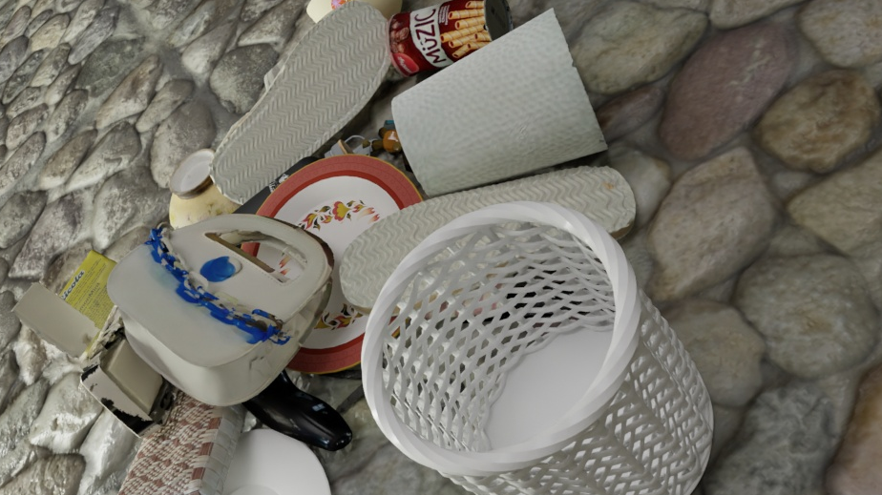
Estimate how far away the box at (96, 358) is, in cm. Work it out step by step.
Opposite edges: (32, 284), (163, 422)
True span ~ 19.3 cm
Span in the image = sqrt((163 - 32)**2 + (422 - 284)**2) = 190 px
Focal length ~ 880 px
Distance = focal length * true span / span in the image = 880 * 19.3 / 190 = 89.4 cm
